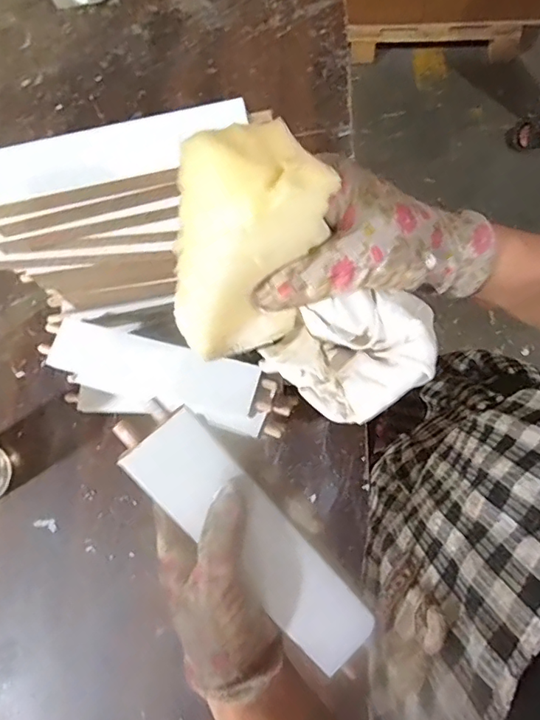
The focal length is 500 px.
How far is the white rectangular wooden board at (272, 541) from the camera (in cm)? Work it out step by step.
Edge pixels: (150, 433), (362, 647)
Real size ≈ 17.9 cm
Apparent size = √((362 - 150)² + (647 - 433)²) = 301 px
Depth = focal length · real size / apparent size = 500 · 17.9 / 301 = 29.7 cm
